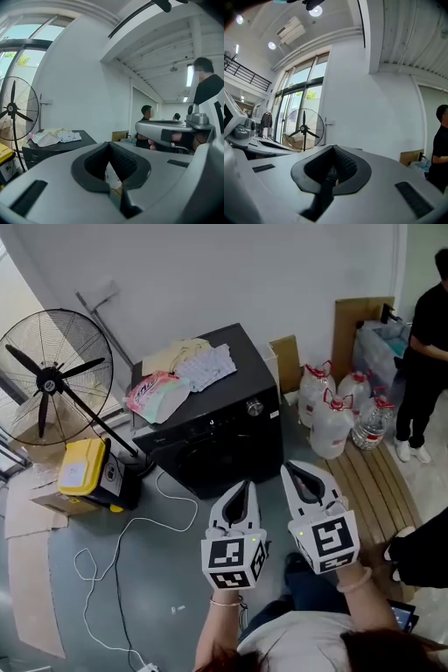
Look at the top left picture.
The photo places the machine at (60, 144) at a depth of 0.39 m.
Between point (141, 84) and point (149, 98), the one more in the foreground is point (141, 84).
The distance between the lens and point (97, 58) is 1.24 m.
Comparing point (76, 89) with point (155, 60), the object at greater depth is point (155, 60).
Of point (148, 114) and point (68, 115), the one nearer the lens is point (68, 115).
